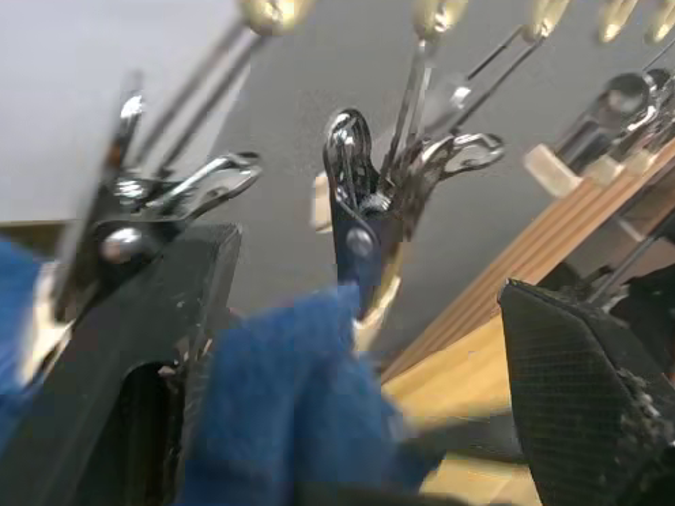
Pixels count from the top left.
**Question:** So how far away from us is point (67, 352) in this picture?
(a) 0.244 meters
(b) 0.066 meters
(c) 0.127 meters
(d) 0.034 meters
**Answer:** b

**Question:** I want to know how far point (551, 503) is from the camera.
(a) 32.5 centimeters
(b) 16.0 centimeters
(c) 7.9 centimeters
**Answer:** c

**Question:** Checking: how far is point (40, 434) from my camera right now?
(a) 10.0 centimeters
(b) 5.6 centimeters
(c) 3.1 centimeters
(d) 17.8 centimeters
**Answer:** b

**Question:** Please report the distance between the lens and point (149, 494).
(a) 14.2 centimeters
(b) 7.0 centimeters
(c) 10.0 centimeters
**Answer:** b

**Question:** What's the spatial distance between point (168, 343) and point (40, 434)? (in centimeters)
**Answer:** 1.7 centimeters

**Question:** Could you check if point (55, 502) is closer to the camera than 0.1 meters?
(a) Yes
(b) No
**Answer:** a

